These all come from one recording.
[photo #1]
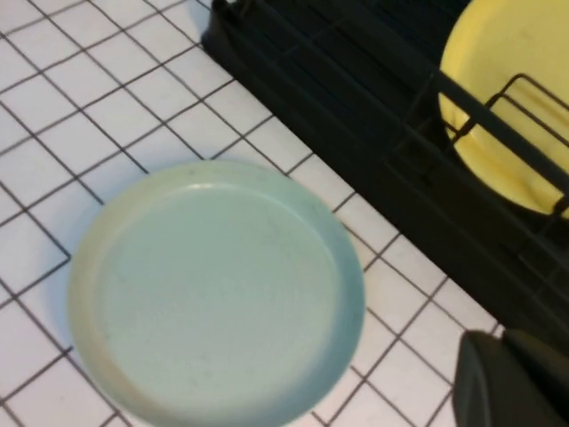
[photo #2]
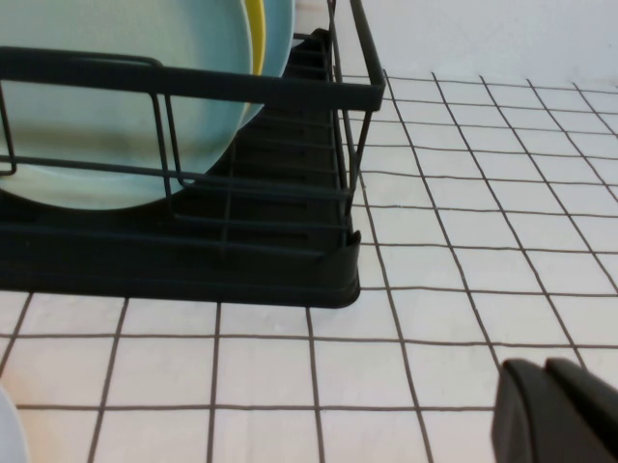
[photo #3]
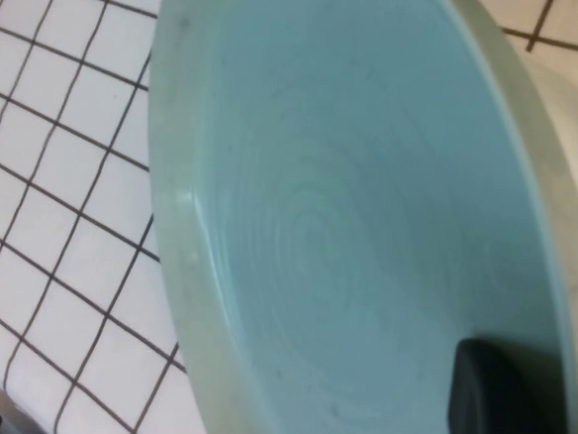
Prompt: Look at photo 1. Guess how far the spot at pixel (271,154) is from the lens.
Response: 16.9 in.

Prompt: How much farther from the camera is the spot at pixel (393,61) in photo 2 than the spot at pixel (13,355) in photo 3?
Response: 12.4 in.

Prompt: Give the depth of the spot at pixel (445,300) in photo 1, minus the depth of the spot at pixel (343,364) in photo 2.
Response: 2.3 in.

